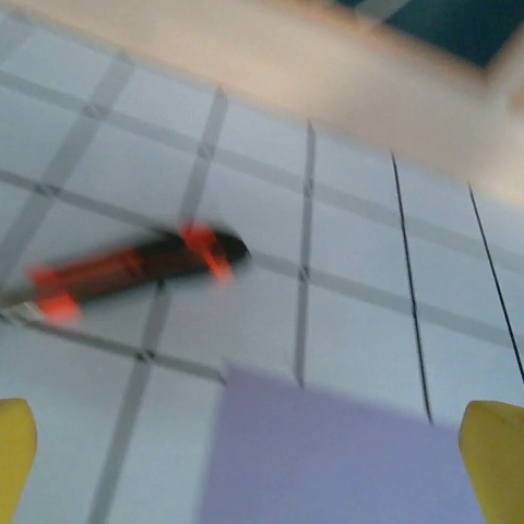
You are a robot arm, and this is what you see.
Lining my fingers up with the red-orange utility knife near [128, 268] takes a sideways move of 7 centimetres to the left.
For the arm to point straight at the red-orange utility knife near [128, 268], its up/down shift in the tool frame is 5 centimetres down.
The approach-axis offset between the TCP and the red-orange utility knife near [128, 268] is 17 centimetres.
